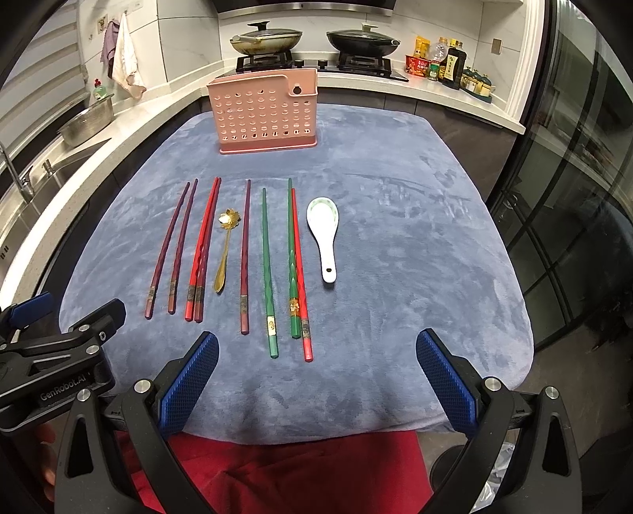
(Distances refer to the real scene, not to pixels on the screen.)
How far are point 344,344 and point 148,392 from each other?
0.180 m

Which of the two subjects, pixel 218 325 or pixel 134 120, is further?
pixel 134 120

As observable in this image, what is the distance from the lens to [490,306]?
23.7cm

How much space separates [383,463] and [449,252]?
10.03 inches

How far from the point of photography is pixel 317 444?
176mm

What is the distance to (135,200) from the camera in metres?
0.345

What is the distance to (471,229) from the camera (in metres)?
0.309

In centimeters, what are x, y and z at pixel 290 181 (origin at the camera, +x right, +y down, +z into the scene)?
(-4.1, -12.7, 35.1)

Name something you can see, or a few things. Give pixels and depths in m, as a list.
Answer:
- red garment (292, 470): 0.163 m
- green chopsticks (267, 272): 0.257 m

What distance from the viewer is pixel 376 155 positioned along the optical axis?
1.345ft

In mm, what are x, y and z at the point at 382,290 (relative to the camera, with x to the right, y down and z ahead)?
(67, 26, 251)

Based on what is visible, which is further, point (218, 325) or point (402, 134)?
point (402, 134)

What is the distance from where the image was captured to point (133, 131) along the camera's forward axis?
0.420 m

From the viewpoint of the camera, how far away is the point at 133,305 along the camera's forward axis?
0.233 meters

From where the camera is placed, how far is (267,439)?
0.170 m

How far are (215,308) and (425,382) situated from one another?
22.0cm

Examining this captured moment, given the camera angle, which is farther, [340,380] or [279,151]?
[279,151]

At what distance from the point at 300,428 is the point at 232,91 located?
461 millimetres
